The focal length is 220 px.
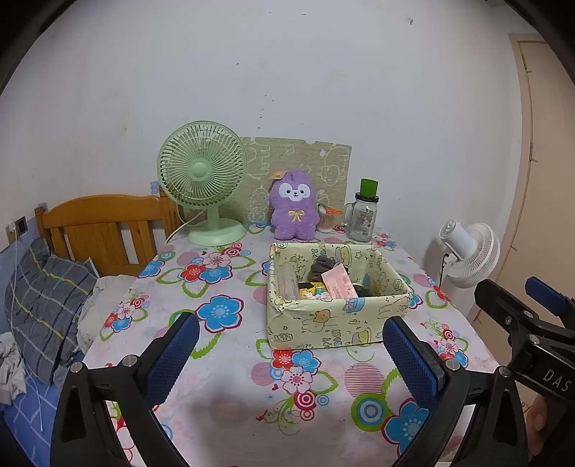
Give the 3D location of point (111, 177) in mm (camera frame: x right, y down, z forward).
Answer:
(-666, -274, 594)

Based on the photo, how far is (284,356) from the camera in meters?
0.287

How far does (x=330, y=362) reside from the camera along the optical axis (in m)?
0.280

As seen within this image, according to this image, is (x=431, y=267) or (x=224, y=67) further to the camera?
(x=431, y=267)

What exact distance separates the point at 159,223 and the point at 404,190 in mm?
917

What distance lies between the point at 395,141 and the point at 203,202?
0.657 meters

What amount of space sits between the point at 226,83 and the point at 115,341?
0.725 metres

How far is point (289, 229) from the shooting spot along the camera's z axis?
24.19 inches

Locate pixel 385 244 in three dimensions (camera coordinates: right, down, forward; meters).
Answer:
(0.300, -0.021, 0.648)

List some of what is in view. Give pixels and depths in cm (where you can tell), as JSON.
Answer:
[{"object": "patterned box", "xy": [334, 323], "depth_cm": 26.7}, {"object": "purple plush", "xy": [293, 207], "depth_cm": 61.1}, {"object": "pink packet", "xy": [339, 283], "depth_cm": 33.6}, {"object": "green fan", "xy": [202, 176], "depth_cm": 44.3}, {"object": "glass jar", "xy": [362, 223]}]

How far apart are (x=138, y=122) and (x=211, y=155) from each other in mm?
428

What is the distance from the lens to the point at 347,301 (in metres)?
0.254

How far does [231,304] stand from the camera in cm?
37.6

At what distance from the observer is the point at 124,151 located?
1.846 ft

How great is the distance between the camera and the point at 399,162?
68.4 cm

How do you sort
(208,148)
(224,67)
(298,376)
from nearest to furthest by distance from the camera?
(298,376)
(208,148)
(224,67)

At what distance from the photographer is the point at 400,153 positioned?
0.669 m

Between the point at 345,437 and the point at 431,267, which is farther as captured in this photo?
the point at 431,267
